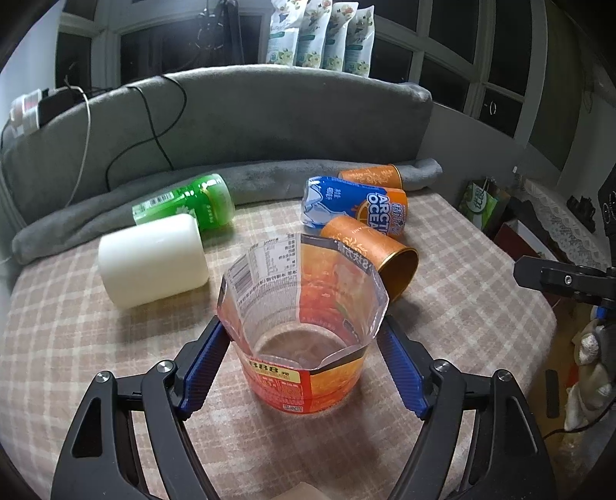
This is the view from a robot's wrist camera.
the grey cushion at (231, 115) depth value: 0.277 m
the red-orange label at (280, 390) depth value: 0.095 m
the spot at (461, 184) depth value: 0.573 m
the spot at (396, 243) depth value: 0.187 m
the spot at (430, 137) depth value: 0.419 m
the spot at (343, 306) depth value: 0.129 m
